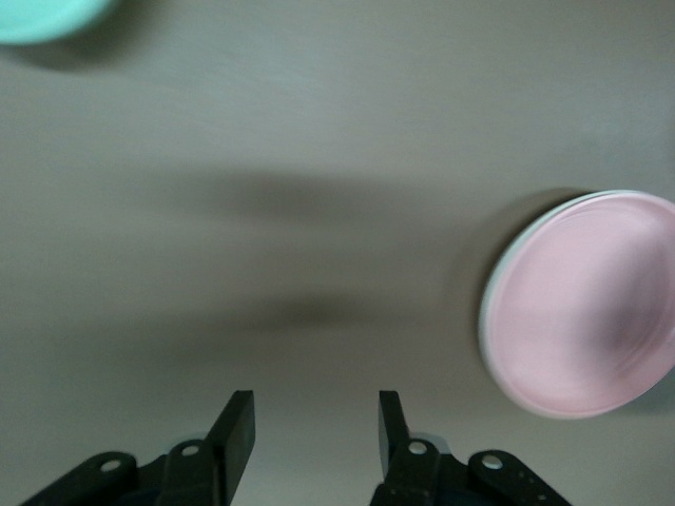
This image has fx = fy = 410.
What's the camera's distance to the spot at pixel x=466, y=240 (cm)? approximately 32.3 centimeters
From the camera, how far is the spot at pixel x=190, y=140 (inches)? approximately 10.7 inches
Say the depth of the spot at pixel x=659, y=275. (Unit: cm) approximately 35.2 centimeters
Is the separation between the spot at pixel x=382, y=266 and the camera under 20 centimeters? nope
